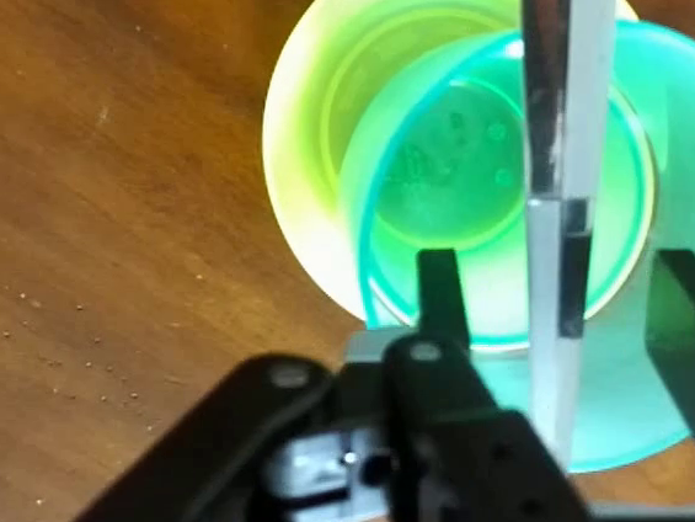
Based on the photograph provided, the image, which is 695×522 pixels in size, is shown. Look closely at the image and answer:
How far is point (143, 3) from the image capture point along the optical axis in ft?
0.936

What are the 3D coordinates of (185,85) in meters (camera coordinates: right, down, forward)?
(-0.052, -0.057, 0.292)

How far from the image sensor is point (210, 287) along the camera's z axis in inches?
12.11

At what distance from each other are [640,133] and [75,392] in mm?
201

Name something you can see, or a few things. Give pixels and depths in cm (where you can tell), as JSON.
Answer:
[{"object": "fork", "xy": [572, 43]}, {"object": "table", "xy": [32, 129], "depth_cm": 29.1}]

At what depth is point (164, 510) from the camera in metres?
0.097

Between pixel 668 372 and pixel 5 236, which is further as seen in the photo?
pixel 5 236

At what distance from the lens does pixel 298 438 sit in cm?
11.3

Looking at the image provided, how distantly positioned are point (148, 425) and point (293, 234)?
0.295ft

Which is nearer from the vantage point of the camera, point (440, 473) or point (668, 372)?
point (440, 473)

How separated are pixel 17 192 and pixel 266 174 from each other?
0.259ft

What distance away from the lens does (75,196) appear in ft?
0.973

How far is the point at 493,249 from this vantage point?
0.992ft

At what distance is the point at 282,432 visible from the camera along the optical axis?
11.0 centimetres

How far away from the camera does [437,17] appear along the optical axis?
27.5cm

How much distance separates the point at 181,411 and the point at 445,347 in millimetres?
205

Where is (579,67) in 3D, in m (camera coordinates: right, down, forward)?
(0.036, -0.030, 0.135)

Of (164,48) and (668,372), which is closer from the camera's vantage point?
(668,372)
